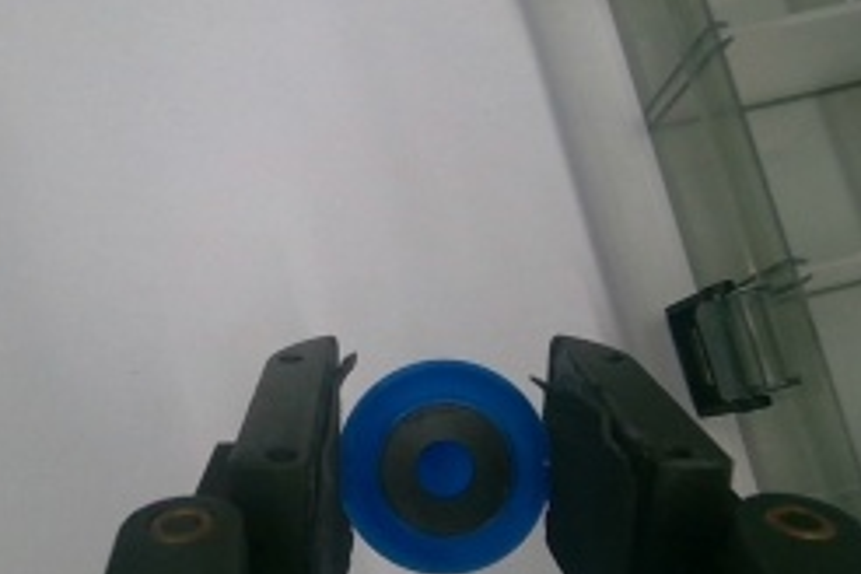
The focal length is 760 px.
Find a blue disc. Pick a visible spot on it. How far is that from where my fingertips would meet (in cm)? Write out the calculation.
Where the fingertips would meet: at (437, 394), depth: about 11.2 cm
Blue disc: at (442, 432), depth: about 8.6 cm
Forward = object depth - fingertip depth = 8.6 - 11.2 = -2.6 cm
Right of the fingertips: about -0.1 cm
Down from the fingertips: about 0.3 cm
Distance = sqrt(forward^2 + right^2 + down^2) = sqrt((-2.6)^2 + (-0.1)^2 + 0.3^2) = 2.6 cm
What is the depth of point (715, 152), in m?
0.15
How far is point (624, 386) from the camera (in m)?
0.08
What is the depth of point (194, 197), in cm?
18.3
